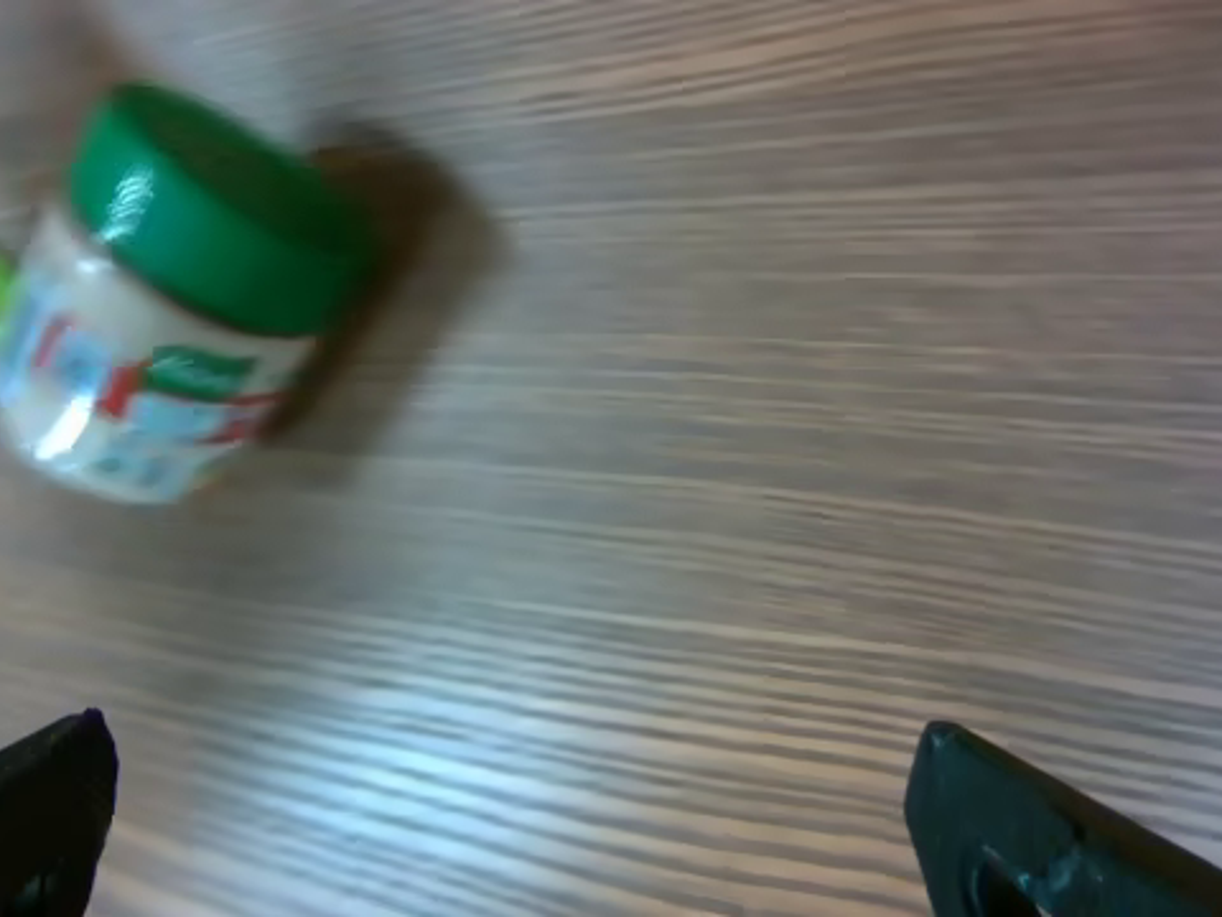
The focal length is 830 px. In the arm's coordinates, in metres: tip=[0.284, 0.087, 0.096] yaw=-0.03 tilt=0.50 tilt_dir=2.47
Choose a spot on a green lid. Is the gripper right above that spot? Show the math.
Green lid: pixel (217, 215)
Going straight down, the gripper lands at: (699, 547)
Error right in the picture: about -0.087 m
Error up in the picture: about 0.072 m
Picture right, in the arm's axes = (cos(yaw), sin(yaw)) = (cos(-0.03), sin(-0.03)) = (1.000, -0.030)
Picture up, in the arm's axes = (-sin(yaw), cos(yaw)) = (0.030, 1.000)
Move = error right * picture right + error up * picture up = -0.087 * (1.000, -0.030) + 0.072 * (0.030, 1.000) = (-0.085, 0.075) m
Target = tip + move = (0.284, 0.087) + (-0.085, 0.075) = (0.199, 0.162) m
Length of the move = sqrt((-0.085)^2 + 0.075^2) = 0.113 m
Lined up (within 0.02 m)? 0.113 >= 0.02, so no
